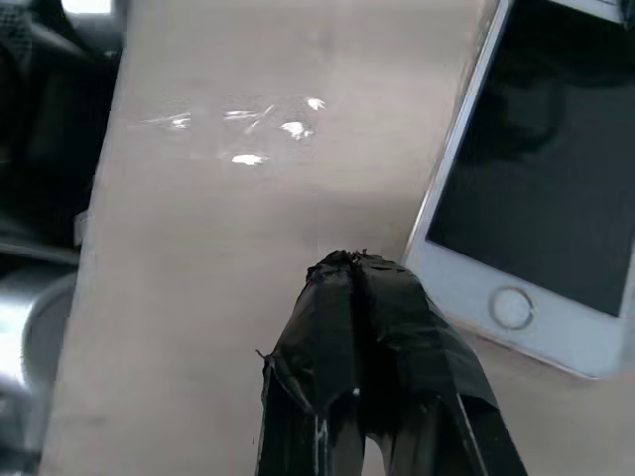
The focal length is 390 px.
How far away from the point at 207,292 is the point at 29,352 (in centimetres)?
14.9

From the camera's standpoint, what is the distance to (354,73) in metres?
0.12

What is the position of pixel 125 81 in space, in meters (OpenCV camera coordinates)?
(-0.062, -0.052, 0.128)

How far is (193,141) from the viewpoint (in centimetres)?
12.4

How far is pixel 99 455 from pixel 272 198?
0.09 m

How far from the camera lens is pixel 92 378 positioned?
11.4cm

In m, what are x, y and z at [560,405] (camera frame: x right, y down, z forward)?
(0.064, 0.043, 0.100)

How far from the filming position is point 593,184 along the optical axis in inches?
4.30

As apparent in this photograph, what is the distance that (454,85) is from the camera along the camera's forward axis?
0.12 m

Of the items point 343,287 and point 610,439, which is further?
point 610,439

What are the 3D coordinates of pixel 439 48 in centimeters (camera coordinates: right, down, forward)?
(3.9, -5.9, 12.1)

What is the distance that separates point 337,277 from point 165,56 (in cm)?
10.0

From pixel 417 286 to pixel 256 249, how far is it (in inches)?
2.17

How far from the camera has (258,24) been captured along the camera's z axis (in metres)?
0.13

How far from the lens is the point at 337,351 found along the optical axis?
2.31 inches

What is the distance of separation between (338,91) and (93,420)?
12.3 centimetres

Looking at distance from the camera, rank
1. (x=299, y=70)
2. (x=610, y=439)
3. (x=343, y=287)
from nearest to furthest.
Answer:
(x=343, y=287), (x=610, y=439), (x=299, y=70)

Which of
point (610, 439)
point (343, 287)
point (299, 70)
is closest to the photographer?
point (343, 287)

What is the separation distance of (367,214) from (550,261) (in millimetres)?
52

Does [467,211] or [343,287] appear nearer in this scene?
[343,287]

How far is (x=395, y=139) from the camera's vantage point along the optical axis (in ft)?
0.39

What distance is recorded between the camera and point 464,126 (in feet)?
0.38

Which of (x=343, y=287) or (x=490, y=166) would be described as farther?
(x=490, y=166)
